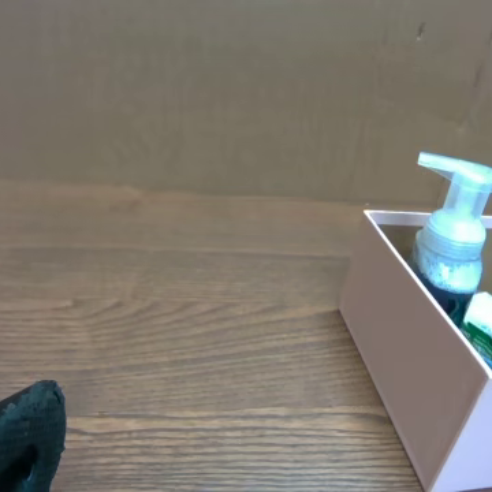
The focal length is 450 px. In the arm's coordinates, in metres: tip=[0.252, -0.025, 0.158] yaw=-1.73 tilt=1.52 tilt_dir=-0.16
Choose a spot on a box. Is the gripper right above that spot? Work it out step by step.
Box: at (421, 369)
Spot straight below the gripper: below the picture
Gap right in the picture ~ 0.100 m
Gap up in the picture ~ 0.135 m
Picture right, in the arm's axes = (cos(yaw), sin(yaw)) = (cos(-1.73), sin(-1.73)) = (-0.159, -0.987)
Picture up, in the arm's axes = (-sin(yaw), cos(yaw)) = (0.987, -0.159)
Move = gap right * picture right + gap up * picture up = 0.100 * (-0.159, -0.987) + 0.135 * (0.987, -0.159) = (0.117, -0.120) m
New position = tip + move = (0.252, -0.025) + (0.117, -0.120) = (0.369, -0.145) m
Length of the move = sqrt(0.117**2 + (-0.120)**2) = 0.168 m
Lined up (within 0.02 m)? 0.168 >= 0.02, so no
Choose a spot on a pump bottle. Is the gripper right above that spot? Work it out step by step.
Pump bottle: at (453, 245)
Spot straight below the gripper: below the picture
Gap right in the picture ~ 0.121 m
Gap up in the picture ~ 0.196 m
Picture right, in the arm's axes = (cos(yaw), sin(yaw)) = (cos(-1.73), sin(-1.73)) = (-0.159, -0.987)
Picture up, in the arm's axes = (-sin(yaw), cos(yaw)) = (0.987, -0.159)
Move = gap right * picture right + gap up * picture up = 0.121 * (-0.159, -0.987) + 0.196 * (0.987, -0.159) = (0.174, -0.151) m
New position = tip + move = (0.252, -0.025) + (0.174, -0.151) = (0.426, -0.176) m
Length of the move = sqrt(0.174**2 + (-0.151)**2) = 0.230 m
Lined up (within 0.02 m)? 0.230 >= 0.02, so no
